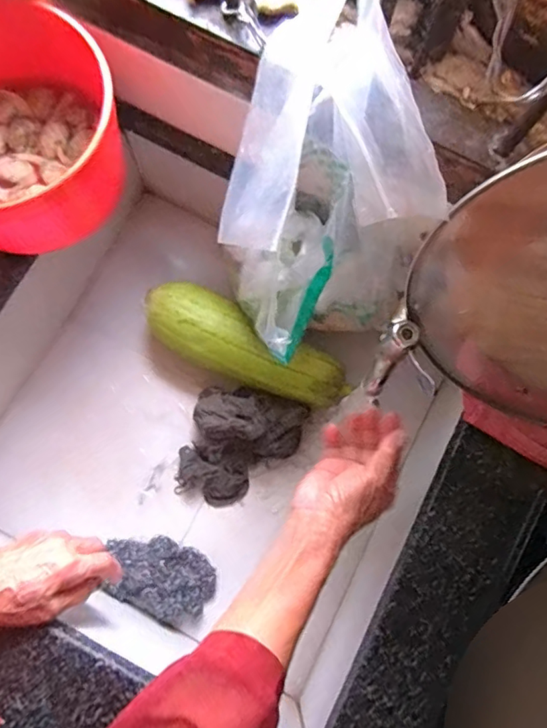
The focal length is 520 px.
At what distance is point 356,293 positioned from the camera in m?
0.554

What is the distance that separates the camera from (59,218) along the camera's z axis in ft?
1.502

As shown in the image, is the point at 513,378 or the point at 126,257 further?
the point at 126,257

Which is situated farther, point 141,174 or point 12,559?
point 141,174

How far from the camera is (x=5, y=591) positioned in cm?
41.9

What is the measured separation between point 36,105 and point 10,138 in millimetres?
51

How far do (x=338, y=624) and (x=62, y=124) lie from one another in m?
0.626

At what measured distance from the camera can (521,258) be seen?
0.379 m

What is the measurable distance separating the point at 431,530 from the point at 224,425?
0.834 ft

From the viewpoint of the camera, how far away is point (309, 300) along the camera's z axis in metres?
0.446

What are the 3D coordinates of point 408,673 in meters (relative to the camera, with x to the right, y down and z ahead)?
(0.115, 0.263, 0.442)

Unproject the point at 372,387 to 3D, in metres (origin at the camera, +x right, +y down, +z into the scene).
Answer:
(0.087, 0.021, 0.459)

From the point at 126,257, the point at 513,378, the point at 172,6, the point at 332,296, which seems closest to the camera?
the point at 172,6

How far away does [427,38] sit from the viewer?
396 millimetres

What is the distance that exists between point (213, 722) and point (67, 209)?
1.338 ft

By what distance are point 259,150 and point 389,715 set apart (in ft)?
1.484

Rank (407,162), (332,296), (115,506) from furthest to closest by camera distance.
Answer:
(115,506) > (332,296) > (407,162)

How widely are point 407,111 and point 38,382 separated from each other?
559mm

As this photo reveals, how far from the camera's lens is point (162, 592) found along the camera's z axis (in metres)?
0.586

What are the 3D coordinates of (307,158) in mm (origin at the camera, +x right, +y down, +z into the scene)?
(31, -185, 469)

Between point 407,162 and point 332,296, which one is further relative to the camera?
point 332,296

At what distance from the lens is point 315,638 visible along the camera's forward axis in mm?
607

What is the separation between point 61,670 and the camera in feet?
1.427
